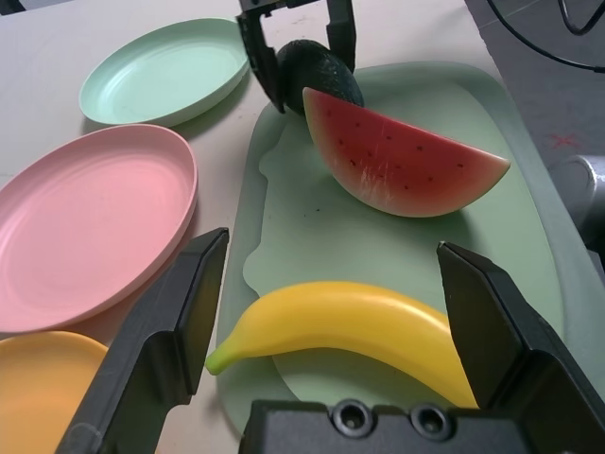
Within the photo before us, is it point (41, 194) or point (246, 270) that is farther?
point (41, 194)

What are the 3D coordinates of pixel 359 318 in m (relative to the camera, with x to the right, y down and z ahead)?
(0.029, 0.045, 0.189)

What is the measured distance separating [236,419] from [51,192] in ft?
0.904

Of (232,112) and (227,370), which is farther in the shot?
(232,112)

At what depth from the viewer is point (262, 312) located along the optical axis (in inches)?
7.92

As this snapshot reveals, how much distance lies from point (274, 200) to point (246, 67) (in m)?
0.180

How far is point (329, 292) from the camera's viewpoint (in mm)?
199

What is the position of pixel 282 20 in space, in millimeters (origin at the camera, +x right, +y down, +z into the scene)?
(-24, -262, 465)

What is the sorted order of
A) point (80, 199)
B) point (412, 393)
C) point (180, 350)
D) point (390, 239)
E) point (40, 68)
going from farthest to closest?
point (40, 68) → point (80, 199) → point (390, 239) → point (412, 393) → point (180, 350)

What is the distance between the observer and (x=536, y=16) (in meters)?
1.606

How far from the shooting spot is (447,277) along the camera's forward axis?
0.117m

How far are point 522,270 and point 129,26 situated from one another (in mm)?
606

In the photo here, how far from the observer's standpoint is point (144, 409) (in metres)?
0.074

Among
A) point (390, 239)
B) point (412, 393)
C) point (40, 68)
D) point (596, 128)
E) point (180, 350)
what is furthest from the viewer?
point (596, 128)

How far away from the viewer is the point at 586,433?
0.066m

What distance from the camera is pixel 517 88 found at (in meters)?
1.378

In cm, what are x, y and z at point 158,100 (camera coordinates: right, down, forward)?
(-15.6, -13.9, 40.4)

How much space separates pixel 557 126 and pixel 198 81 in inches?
50.06

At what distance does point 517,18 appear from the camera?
163.7cm

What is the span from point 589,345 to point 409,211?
115mm

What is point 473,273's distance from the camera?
0.101 meters

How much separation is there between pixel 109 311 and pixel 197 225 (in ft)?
0.286

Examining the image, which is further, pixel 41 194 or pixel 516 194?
pixel 41 194
